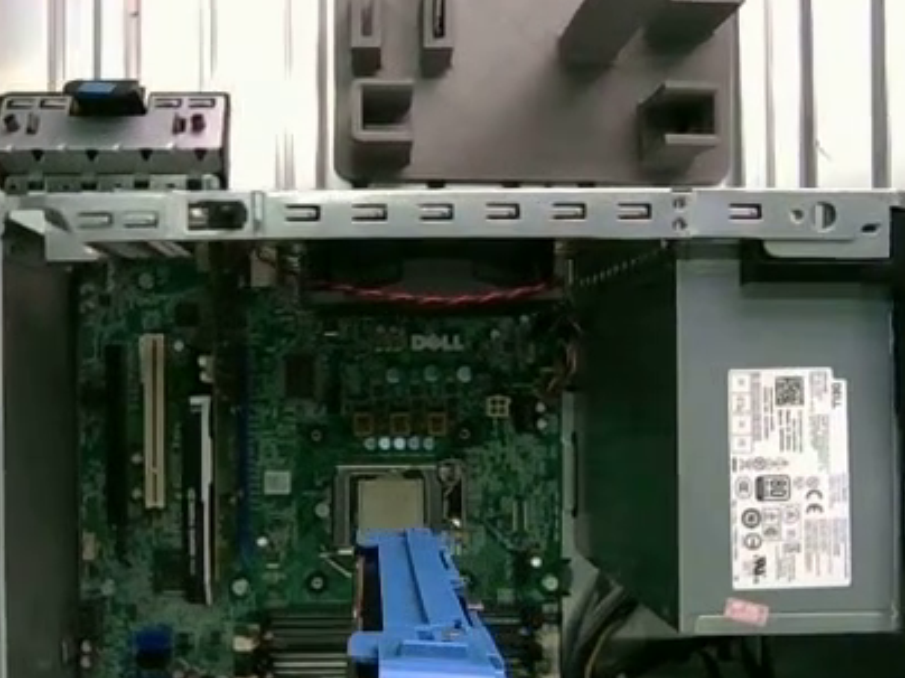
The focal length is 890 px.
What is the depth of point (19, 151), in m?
0.326
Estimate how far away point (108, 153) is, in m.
0.327
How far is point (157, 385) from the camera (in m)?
0.432
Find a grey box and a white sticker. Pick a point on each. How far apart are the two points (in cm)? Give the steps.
Grey box: at (686, 323), depth: about 30.9 cm
White sticker: at (789, 502), depth: about 30.9 cm
Gap across the image: about 7.3 cm
Depth gap = 30.9 - 30.9 = 0.0 cm
Straight-line distance = sqrt(gap across the image^2 + depth gap^2) = sqrt(7.3^2 + 0.0^2) = 7.3 cm
